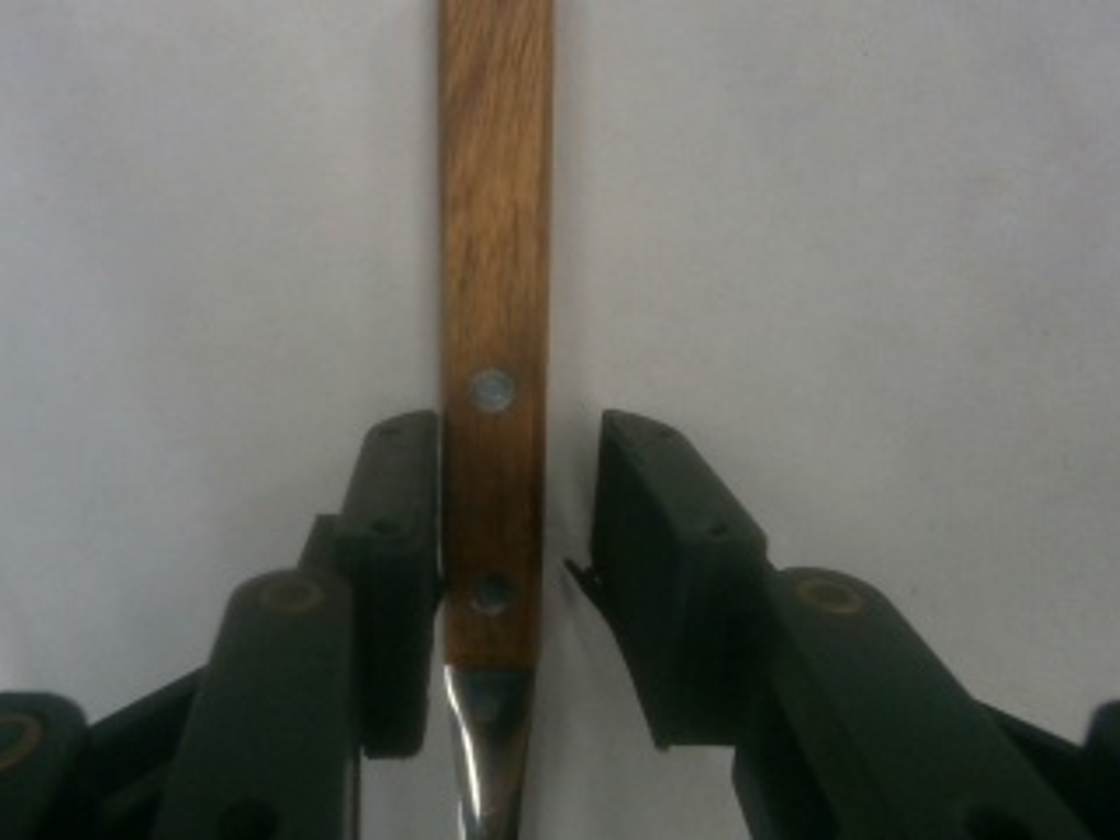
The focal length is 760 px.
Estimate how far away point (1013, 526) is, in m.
0.108
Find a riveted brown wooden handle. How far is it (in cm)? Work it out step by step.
Location: (491, 264)
Opposite edges: (442, 334), (547, 334)
Size in pixels = 547 - 442 = 105 px
True size ≈ 1.2 cm
Depth = focal length * true size / size in pixels = 760 * 1.2 / 105 = 8.7 cm
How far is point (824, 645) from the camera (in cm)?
6.2
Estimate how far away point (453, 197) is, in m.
0.092
